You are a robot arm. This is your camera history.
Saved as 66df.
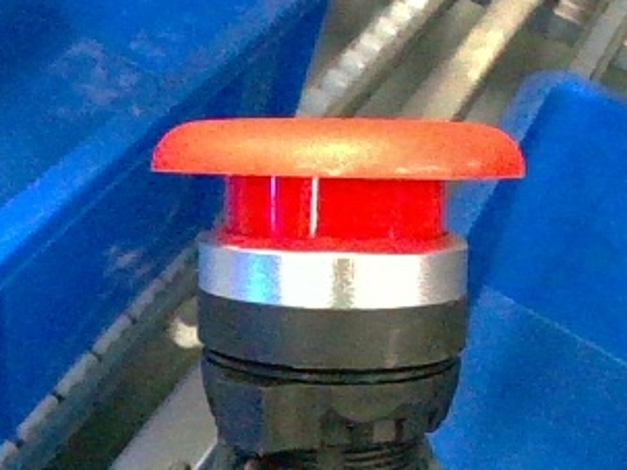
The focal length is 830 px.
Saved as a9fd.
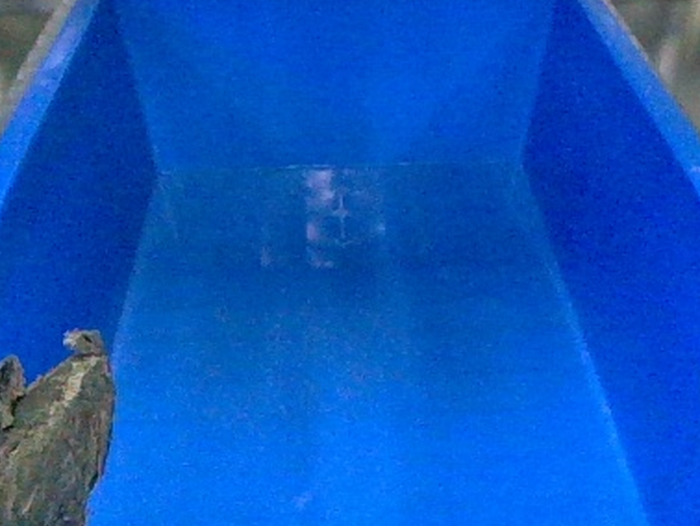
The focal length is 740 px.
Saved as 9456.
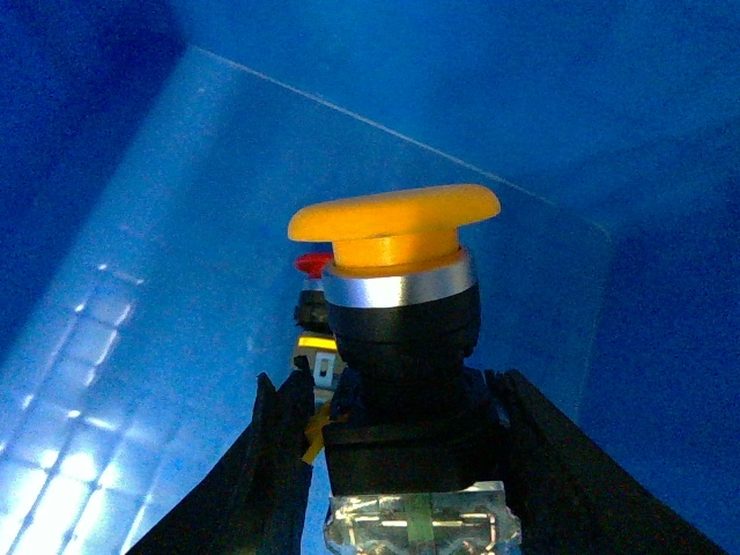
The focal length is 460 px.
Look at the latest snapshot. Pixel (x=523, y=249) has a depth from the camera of 0.283 m.
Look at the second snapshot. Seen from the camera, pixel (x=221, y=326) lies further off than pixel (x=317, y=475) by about 0.088 m.
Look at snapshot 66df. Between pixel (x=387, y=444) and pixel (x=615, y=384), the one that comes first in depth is pixel (x=387, y=444).
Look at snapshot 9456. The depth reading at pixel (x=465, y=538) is 0.083 m.
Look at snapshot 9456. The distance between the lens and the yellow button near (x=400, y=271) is 0.079 m.
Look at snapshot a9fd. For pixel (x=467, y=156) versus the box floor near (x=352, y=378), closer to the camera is the box floor near (x=352, y=378).
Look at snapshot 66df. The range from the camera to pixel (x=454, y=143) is 0.077 m.
